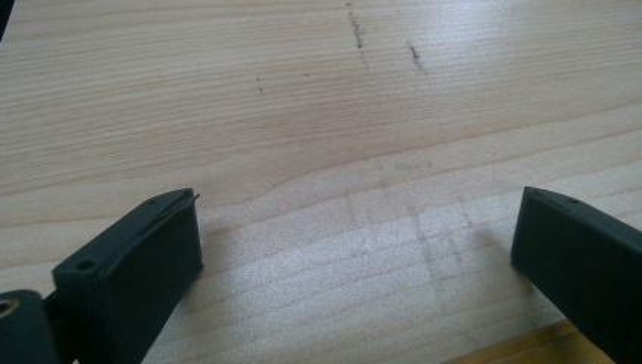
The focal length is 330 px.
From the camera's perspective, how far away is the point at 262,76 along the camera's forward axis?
131 mm

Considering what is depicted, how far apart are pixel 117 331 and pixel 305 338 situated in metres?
0.049

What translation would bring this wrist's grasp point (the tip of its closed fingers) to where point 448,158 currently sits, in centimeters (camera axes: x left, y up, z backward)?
(-3.5, 1.6, -0.1)

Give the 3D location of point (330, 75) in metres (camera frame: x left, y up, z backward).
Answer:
(-0.004, 0.043, -0.132)

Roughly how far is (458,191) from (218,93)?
95 mm

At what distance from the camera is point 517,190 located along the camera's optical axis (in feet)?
0.359

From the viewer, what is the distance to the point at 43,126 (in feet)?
0.397

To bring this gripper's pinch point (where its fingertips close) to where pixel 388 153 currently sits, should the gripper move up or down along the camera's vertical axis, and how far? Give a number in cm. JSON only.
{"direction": "up", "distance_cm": 1.7}

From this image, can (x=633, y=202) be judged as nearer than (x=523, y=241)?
No

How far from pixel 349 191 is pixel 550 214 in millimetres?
56

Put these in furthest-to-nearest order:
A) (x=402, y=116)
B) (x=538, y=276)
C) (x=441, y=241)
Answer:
(x=402, y=116) > (x=441, y=241) > (x=538, y=276)

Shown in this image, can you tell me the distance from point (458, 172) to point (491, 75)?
0.160ft

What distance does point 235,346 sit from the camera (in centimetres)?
8.9

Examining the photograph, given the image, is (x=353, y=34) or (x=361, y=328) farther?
(x=353, y=34)

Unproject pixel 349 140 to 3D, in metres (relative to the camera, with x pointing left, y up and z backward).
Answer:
(-0.010, 0.015, -0.118)

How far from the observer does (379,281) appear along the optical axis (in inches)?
3.81

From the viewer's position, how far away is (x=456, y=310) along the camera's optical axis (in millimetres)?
93

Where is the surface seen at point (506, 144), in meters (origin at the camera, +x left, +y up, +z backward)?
(-0.066, 0.013, -0.117)

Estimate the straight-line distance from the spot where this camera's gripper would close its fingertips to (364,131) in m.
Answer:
0.027

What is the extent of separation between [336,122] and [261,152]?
3.0 cm

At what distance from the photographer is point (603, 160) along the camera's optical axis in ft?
0.374

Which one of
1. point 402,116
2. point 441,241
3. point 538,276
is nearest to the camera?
point 538,276

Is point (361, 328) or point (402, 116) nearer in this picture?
point (361, 328)

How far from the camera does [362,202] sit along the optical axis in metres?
0.108

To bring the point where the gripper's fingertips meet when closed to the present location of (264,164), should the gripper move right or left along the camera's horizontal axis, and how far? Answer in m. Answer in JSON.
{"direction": "left", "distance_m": 0.029}

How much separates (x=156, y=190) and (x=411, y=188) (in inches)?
3.35

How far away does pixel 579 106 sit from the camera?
12.4 centimetres
